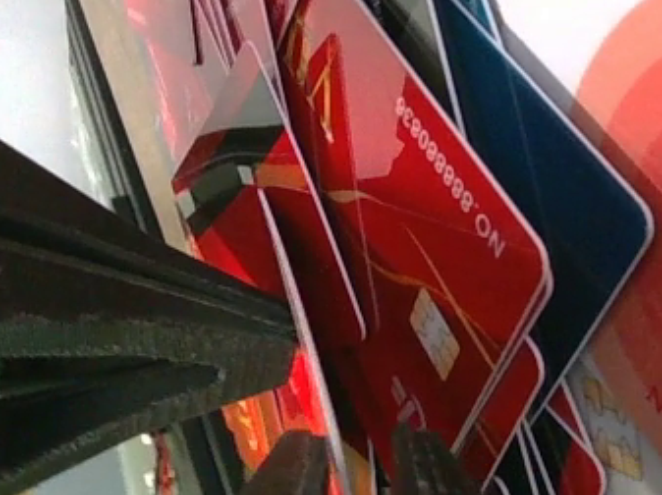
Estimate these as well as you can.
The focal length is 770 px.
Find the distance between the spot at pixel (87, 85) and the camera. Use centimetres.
52.7 cm
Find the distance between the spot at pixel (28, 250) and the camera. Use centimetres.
13.3 cm
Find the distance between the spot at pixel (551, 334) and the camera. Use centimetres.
9.5 cm
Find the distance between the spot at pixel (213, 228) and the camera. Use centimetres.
18.2 cm
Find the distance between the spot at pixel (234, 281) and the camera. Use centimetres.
15.5 cm
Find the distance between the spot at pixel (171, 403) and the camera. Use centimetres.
15.6 cm
